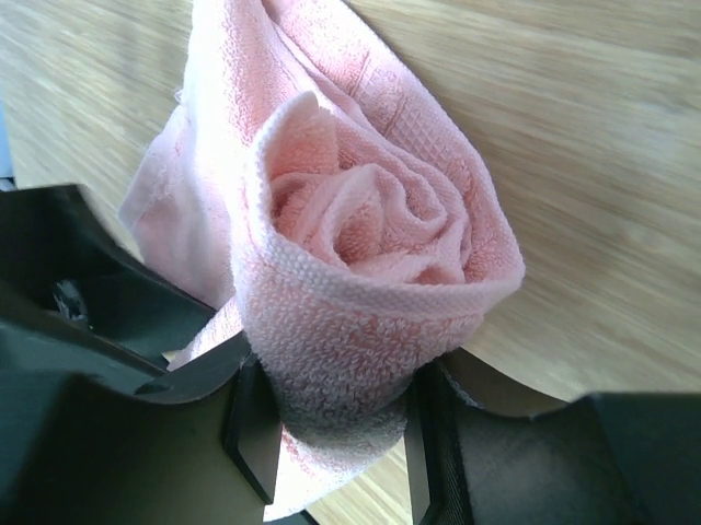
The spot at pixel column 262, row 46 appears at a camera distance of 16 centimetres.
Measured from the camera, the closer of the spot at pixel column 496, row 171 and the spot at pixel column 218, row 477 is the spot at pixel column 218, row 477.
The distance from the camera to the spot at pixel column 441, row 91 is 14 centimetres.
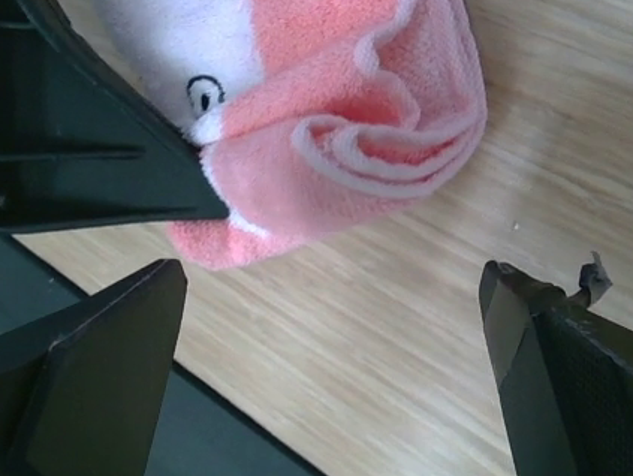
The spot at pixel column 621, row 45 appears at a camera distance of 15 centimetres.
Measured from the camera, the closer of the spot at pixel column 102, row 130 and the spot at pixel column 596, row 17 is the spot at pixel column 596, row 17.
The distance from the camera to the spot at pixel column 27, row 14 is 16 centimetres.
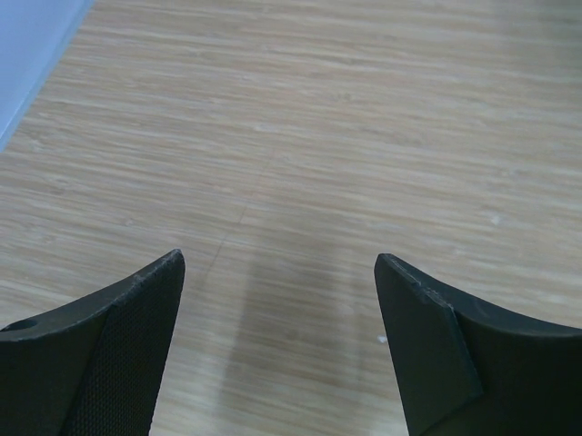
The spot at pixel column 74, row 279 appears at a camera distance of 21 centimetres.
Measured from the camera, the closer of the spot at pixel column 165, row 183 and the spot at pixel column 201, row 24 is the spot at pixel column 165, row 183.
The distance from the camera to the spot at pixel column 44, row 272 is 22 centimetres.
